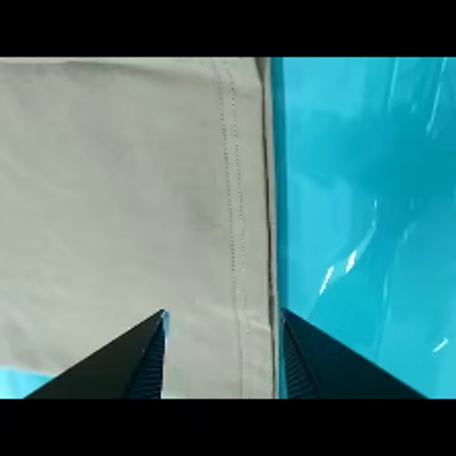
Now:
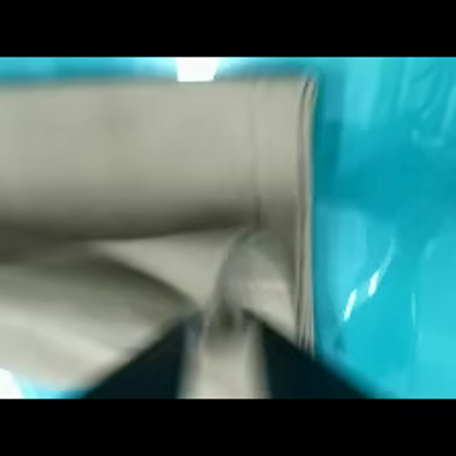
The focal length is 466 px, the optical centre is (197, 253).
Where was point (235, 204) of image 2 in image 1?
out of view
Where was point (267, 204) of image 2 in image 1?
out of view
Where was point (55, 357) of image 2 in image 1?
[18, 182]
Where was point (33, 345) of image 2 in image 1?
out of view
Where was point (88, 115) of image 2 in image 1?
out of view
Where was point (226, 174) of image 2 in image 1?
out of view
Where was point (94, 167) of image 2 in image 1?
out of view
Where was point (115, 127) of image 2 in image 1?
out of view
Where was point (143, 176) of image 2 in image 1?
out of view
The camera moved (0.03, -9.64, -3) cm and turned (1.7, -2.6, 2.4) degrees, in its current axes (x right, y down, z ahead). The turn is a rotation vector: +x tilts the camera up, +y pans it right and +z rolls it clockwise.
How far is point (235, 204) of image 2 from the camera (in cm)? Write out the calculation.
Same point in image 1: out of view, so can't triangulate
Depth by eye ≈ 23.4 cm
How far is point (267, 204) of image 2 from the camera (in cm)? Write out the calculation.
Same point in image 1: out of view, so can't triangulate
Depth by eye ≈ 22.9 cm
